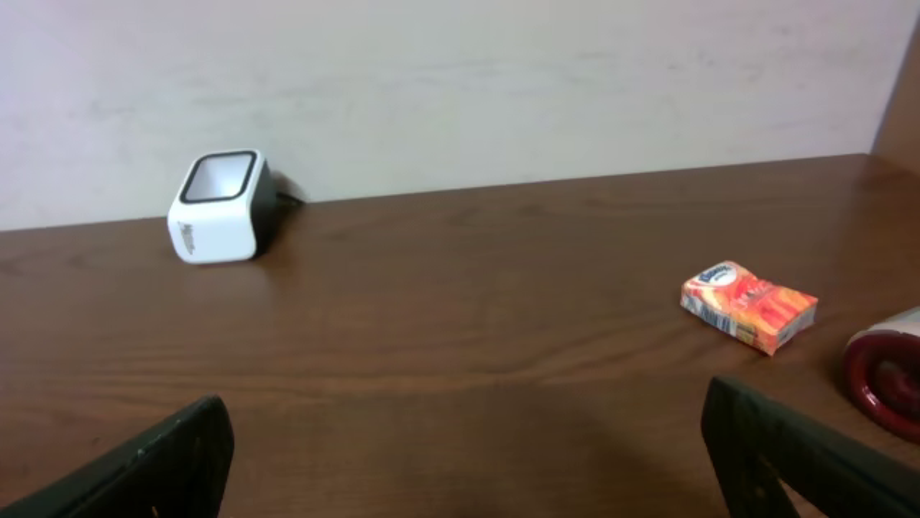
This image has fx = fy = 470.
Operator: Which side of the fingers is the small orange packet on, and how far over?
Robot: Right: 8.5 in
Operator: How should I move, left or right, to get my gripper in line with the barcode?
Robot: Right
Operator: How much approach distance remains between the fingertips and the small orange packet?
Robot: 8.4 in
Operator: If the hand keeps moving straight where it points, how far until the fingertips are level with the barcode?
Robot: 9.1 in
